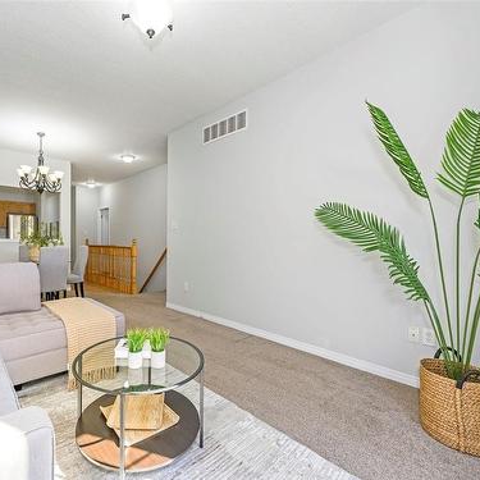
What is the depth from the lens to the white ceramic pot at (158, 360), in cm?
149.1
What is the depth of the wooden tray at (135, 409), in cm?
146.5
